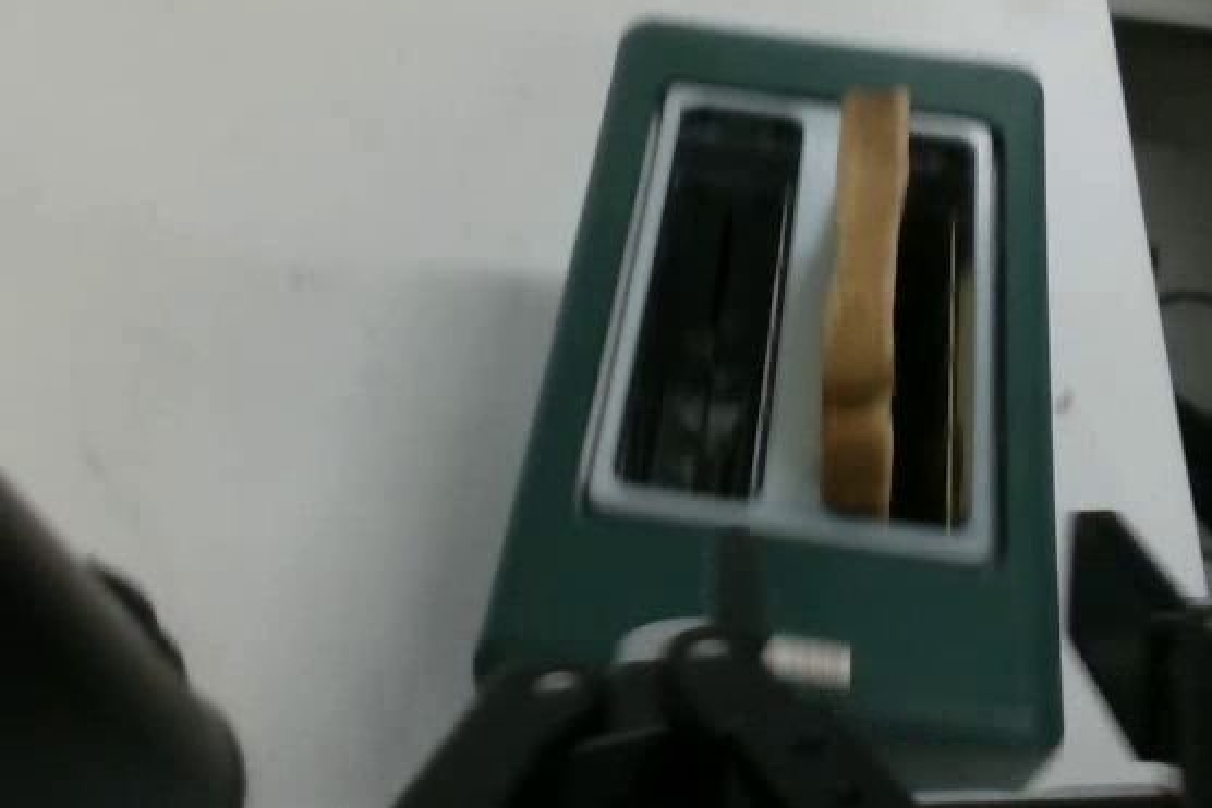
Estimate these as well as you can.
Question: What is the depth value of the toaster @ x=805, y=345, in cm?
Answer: ~31.9 centimeters

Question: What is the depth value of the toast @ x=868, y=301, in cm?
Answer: ~27.0 centimeters

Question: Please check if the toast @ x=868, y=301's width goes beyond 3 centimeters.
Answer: No

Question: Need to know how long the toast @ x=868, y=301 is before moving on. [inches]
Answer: ~3.9 inches

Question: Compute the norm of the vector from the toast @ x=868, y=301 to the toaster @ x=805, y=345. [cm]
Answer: ~5.0 centimeters

